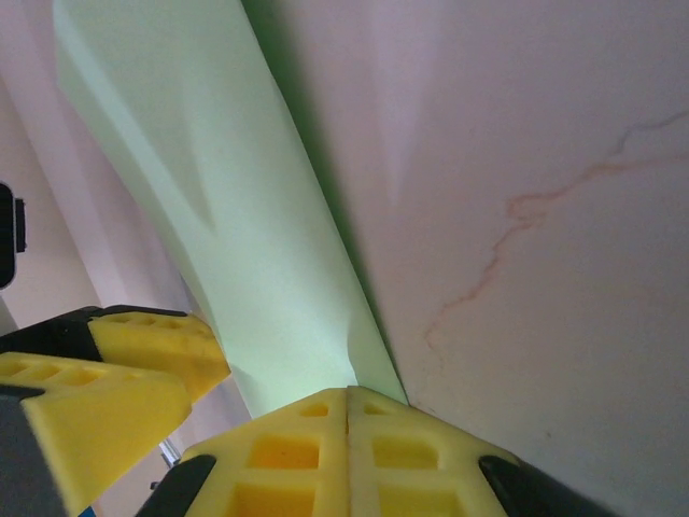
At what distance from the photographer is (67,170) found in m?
0.370

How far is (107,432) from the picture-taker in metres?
0.117

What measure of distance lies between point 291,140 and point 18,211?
0.155 m

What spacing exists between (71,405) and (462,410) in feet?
0.337

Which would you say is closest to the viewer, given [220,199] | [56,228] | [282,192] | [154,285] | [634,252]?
[634,252]

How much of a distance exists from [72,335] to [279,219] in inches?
5.44

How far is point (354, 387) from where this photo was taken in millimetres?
89

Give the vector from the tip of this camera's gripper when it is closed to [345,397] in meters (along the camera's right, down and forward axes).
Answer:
(-0.001, -0.006, -0.009)

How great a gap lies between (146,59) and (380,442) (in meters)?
0.106

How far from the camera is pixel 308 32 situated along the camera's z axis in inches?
2.54

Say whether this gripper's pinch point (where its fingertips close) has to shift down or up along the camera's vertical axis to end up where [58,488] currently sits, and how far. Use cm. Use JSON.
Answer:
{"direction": "down", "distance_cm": 2.7}

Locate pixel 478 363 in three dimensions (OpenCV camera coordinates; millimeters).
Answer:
(20, 15, 62)

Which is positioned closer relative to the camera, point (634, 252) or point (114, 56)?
point (634, 252)

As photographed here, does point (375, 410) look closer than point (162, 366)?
Yes

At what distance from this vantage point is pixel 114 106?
0.142m

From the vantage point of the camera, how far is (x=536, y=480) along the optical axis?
0.061m

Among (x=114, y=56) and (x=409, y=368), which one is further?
(x=114, y=56)

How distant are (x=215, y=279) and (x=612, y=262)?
0.116 meters

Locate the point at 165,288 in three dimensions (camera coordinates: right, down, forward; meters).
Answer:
(-0.092, 0.015, 0.219)

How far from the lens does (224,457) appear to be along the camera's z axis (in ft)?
0.208

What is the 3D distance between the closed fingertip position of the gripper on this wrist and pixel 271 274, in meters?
0.036

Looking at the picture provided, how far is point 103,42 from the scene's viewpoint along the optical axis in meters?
0.124

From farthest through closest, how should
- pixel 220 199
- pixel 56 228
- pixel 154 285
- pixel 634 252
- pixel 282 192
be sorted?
pixel 56 228
pixel 154 285
pixel 220 199
pixel 282 192
pixel 634 252

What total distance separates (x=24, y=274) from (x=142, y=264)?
0.495 m

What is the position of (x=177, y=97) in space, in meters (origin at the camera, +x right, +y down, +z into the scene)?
(-0.041, -0.040, 0.104)

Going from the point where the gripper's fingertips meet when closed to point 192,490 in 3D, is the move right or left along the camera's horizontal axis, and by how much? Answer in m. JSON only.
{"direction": "left", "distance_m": 0.021}

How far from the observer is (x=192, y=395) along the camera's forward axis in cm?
16.6
